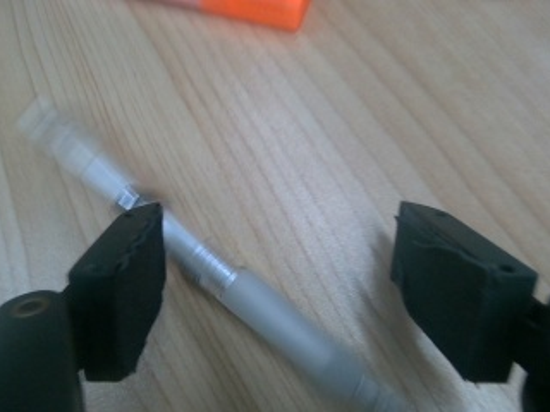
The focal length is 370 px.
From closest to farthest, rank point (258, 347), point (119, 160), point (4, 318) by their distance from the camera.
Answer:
point (4, 318) → point (258, 347) → point (119, 160)

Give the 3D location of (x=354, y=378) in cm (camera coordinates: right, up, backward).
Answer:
(2.1, -4.5, -9.8)

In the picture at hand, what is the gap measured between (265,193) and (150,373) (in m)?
0.061

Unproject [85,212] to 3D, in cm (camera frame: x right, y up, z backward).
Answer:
(-6.1, -0.2, -11.6)

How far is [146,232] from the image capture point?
0.078m

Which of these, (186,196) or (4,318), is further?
(186,196)

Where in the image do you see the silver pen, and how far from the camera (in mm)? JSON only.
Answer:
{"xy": [227, 284], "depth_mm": 107}

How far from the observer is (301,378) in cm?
9.8

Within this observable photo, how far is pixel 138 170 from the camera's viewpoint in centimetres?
12.1

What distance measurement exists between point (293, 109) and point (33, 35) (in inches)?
4.40

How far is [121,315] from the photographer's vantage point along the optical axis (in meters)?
0.066

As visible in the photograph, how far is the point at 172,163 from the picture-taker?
4.80 inches

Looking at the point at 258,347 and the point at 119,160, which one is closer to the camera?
the point at 258,347

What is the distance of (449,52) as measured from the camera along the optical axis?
0.138m

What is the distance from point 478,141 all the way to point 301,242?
0.067m

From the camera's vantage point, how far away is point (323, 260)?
110 mm

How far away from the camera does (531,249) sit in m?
0.111

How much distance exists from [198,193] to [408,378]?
79mm
